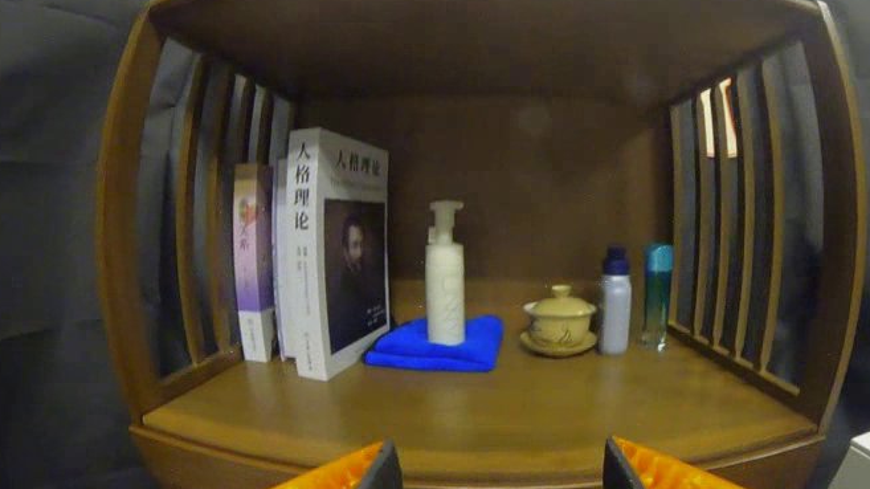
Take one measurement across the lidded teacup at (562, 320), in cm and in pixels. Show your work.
Actual size ~ 7.0 cm
Edge pixels: (527, 319), (591, 322)
Size in the image = sqrt((591 - 527)**2 + (322 - 319)**2) = 64 px
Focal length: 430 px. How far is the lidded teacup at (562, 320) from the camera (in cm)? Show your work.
Distance from the camera = focal length * actual size / size in the image = 430 * 7.0 / 64 = 47.0 cm
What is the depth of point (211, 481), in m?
0.22
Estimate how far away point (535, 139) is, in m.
0.56
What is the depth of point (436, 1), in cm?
27.6
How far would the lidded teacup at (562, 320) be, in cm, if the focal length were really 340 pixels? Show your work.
Distance from the camera = focal length * actual size / size in the image = 340 * 7.0 / 64 = 37.2 cm
